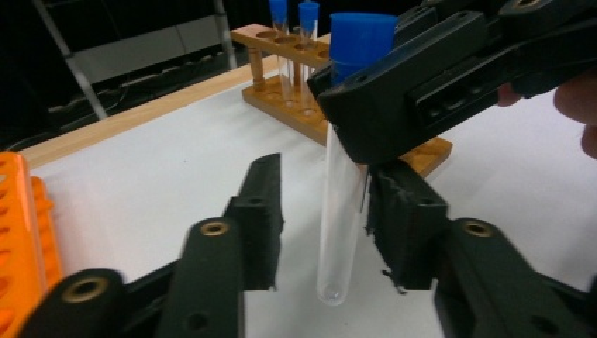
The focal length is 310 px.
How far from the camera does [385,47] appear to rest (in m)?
0.081

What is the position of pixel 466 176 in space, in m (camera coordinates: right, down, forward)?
(0.144, 0.006, 0.260)

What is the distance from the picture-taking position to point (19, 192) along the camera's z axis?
212mm

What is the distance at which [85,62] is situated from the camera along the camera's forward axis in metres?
1.389

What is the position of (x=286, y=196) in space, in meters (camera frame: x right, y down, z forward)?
(-0.010, 0.022, 0.258)

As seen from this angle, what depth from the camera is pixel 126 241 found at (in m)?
0.234

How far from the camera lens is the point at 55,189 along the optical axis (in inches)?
11.28

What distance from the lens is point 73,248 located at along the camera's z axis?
232mm

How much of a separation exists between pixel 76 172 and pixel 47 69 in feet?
5.996

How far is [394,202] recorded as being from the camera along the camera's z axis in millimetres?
77

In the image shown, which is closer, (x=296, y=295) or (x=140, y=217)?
(x=296, y=295)

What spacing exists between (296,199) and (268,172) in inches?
6.33

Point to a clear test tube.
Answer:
(341, 204)

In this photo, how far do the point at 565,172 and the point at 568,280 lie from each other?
0.370ft

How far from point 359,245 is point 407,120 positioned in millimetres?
153

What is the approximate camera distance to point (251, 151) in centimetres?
31.0

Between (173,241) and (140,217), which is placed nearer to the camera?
(173,241)

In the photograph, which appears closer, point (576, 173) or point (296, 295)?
point (296, 295)
